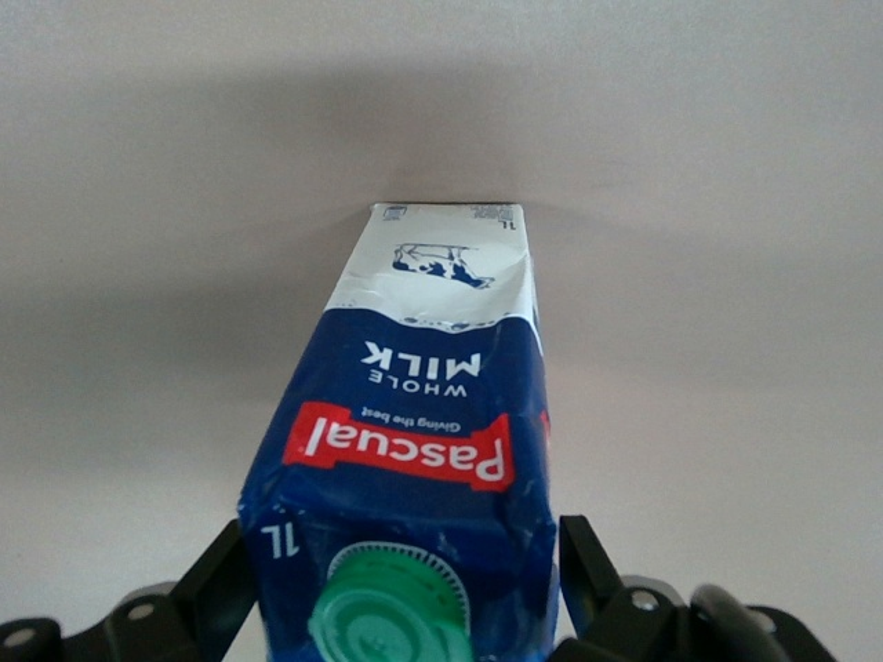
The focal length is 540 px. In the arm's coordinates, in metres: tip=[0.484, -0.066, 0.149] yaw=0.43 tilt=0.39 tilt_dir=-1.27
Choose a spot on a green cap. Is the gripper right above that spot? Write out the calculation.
Green cap: at (393, 607)
Going straight down, the gripper lands at: (436, 309)
Error right in the image ≈ 0.003 m
Error up in the image ≈ 0.034 m (measured in the arm's xy plane; from this camera angle, the point appears below the landing spot)
Image right, in the arm's axes = (cos(yaw), sin(yaw)) = (cos(0.43), sin(0.43)) = (0.909, 0.417)
Image up, in the arm's axes = (-sin(yaw), cos(yaw)) = (-0.417, 0.909)
Move = error right · image right + error up · image up = 0.003 · (0.909, 0.417) + 0.034 · (-0.417, 0.909) = (-0.011, 0.032) m
New position = tip + move = (0.484, -0.066) + (-0.011, 0.032) = (0.473, -0.034) m
Distance to move = √((-0.011)² + 0.032²) = 0.034 m
Lined up (within 0.02 m)? 0.034 ≥ 0.02, so no
